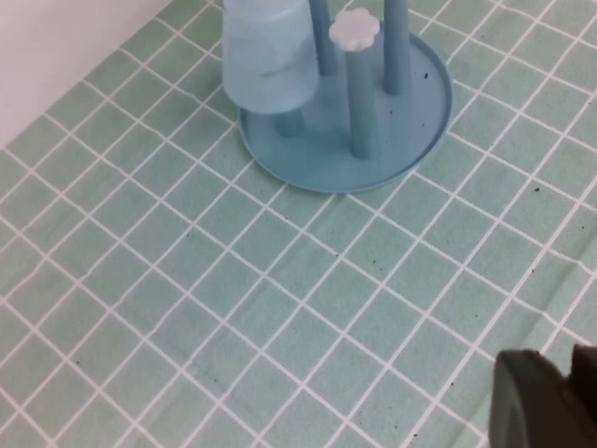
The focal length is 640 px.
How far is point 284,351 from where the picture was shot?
0.46 meters

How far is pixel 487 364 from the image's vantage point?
43.9 centimetres

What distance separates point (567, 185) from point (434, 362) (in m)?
0.18

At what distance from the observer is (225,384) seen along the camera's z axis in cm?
45.9

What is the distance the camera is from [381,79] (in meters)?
0.56

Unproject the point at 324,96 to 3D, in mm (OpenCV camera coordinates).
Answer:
(23, -113, 565)

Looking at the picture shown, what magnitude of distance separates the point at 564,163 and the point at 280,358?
268 millimetres

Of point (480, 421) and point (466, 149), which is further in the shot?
point (466, 149)

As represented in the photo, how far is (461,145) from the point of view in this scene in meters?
0.52

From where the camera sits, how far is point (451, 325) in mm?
455

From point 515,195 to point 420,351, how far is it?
0.15 meters

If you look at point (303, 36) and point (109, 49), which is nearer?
point (303, 36)

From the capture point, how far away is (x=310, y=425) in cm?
43.7

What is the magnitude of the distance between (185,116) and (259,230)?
0.456 ft

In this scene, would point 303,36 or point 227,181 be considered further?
point 227,181

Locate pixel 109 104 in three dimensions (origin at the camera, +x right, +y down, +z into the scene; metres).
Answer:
(-0.173, -0.109, 0.593)

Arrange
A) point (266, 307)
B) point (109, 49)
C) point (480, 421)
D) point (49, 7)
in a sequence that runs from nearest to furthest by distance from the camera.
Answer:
point (480, 421)
point (266, 307)
point (49, 7)
point (109, 49)

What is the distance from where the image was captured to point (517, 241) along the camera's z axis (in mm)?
478

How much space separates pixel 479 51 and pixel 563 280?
0.22 meters

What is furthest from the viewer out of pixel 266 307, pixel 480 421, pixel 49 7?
pixel 49 7

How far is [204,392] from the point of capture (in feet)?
1.50

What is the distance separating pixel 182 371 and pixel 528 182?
0.986 ft

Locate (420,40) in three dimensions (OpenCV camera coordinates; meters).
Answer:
(0.109, -0.163, 0.572)
